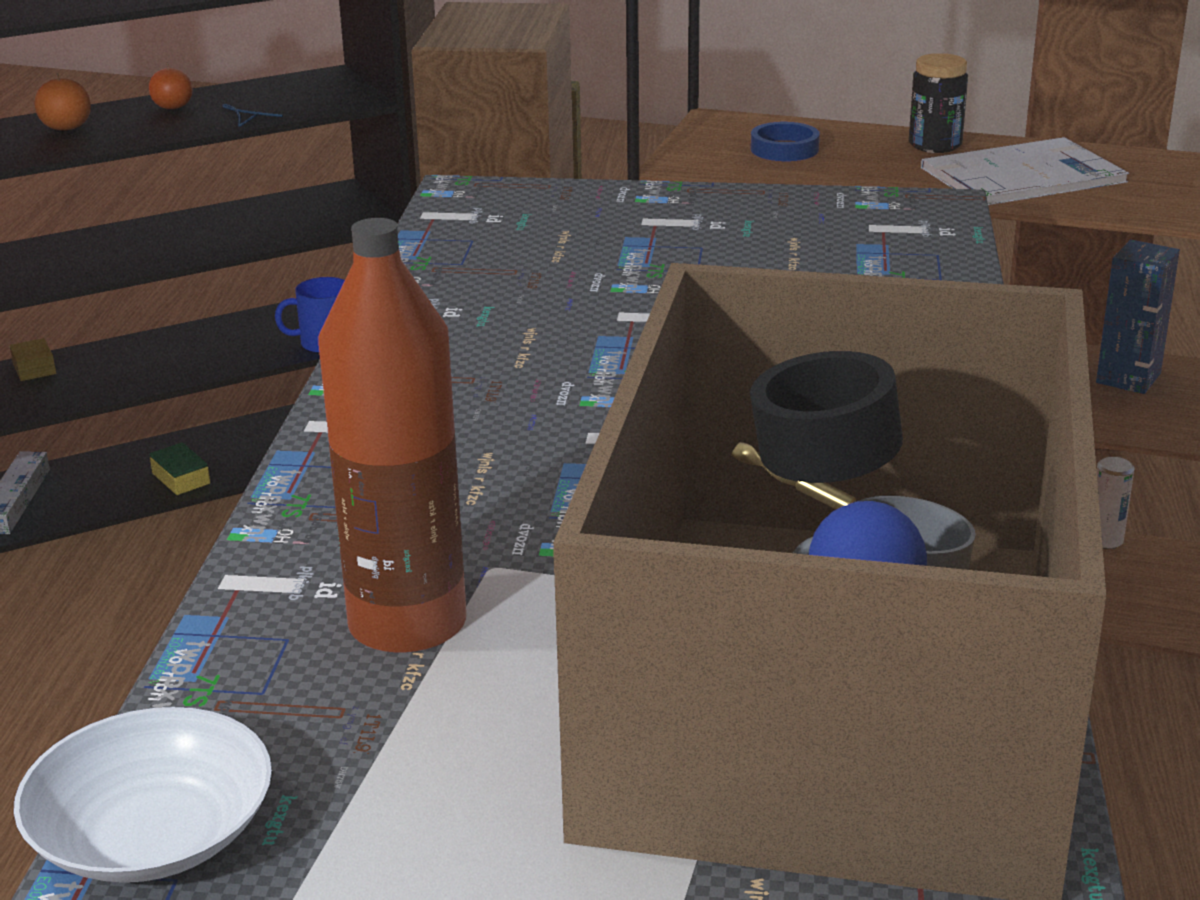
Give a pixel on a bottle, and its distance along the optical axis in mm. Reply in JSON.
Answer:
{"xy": [393, 451], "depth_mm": 1200}

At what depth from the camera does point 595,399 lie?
162.0cm

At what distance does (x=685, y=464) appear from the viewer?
55.27 inches

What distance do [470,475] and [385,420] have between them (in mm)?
319

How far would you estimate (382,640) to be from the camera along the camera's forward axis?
127.8cm

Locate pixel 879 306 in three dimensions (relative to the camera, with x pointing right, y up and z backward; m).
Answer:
(0.205, 0.105, -1.306)

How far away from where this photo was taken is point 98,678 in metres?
2.440

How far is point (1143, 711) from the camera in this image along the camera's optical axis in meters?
2.339

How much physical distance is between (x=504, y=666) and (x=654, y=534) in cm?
14.3

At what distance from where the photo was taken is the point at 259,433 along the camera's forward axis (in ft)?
9.921

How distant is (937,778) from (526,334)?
0.826 m

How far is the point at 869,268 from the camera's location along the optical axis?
1869mm

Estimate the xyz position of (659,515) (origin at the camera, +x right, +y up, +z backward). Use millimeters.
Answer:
(44, -48, -1299)

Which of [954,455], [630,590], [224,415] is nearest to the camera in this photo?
[630,590]

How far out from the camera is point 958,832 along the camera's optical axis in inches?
40.78

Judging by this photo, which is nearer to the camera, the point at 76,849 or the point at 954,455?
the point at 76,849

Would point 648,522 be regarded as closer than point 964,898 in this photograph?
No

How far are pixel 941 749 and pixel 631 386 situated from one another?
0.312 meters
